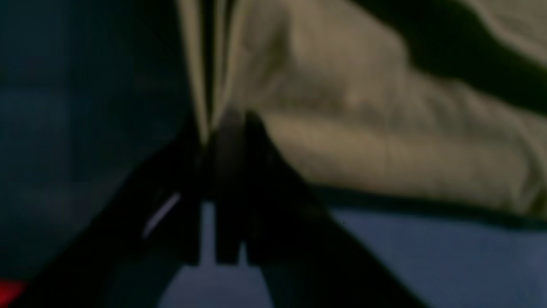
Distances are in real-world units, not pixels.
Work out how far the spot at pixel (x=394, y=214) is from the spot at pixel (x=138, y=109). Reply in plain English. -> In the real scene, the spot at pixel (x=394, y=214) and the spot at pixel (x=138, y=109) are separated by 12.7 cm, point to point.
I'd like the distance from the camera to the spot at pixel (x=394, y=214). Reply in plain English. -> The estimated depth of the spot at pixel (x=394, y=214) from the camera is 17.8 cm.
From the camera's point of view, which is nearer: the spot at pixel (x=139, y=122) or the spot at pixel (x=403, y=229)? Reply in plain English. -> Weighing the spot at pixel (x=139, y=122) against the spot at pixel (x=403, y=229) for camera distance, the nearer is the spot at pixel (x=139, y=122).
